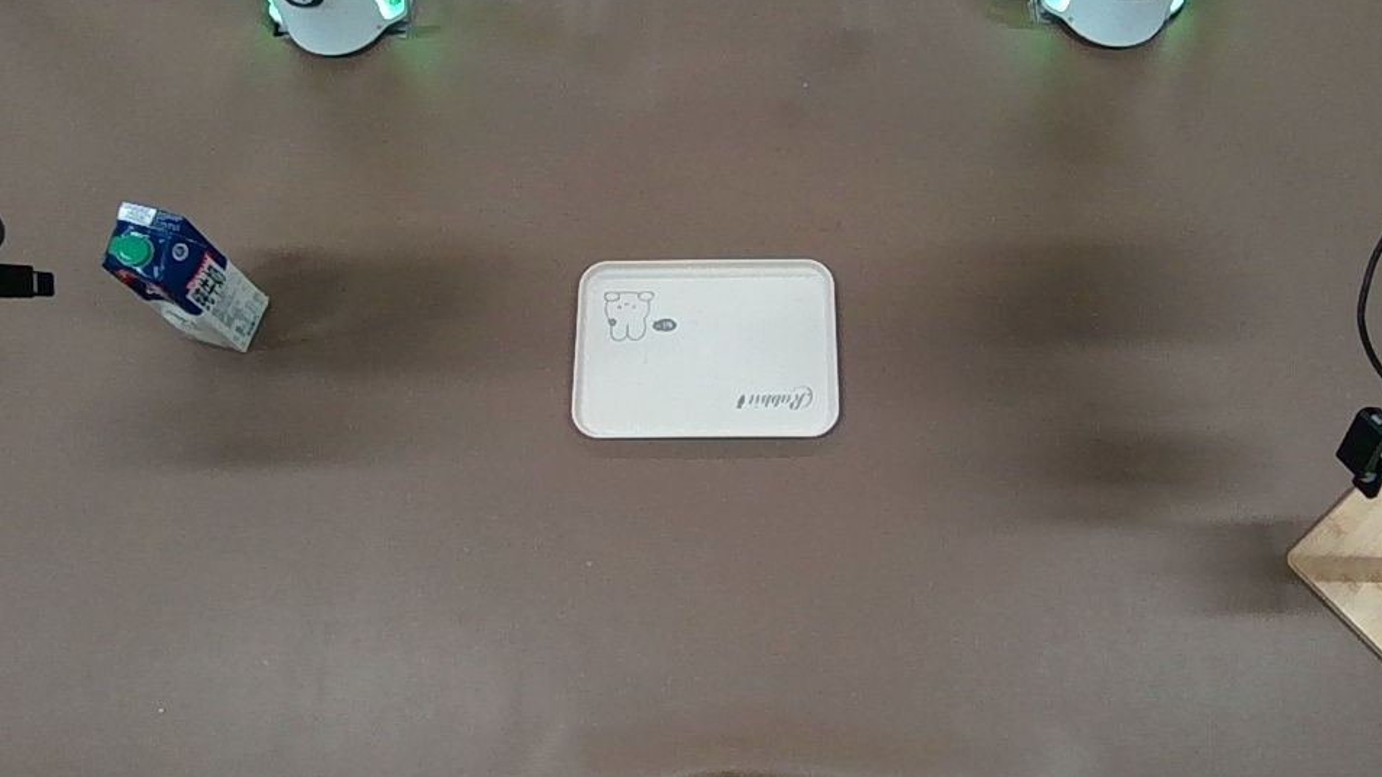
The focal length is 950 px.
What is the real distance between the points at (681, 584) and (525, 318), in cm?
36.6
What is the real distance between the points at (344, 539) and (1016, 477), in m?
0.752
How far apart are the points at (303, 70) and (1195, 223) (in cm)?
116.8
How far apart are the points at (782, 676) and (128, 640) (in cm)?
70.3
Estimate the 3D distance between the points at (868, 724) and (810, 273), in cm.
50.7
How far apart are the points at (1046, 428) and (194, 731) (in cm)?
96.9
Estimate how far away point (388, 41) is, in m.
1.291
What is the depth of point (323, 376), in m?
1.124
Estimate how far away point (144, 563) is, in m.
1.052
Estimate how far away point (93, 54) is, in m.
1.297
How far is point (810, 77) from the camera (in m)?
1.248
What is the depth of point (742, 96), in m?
1.234
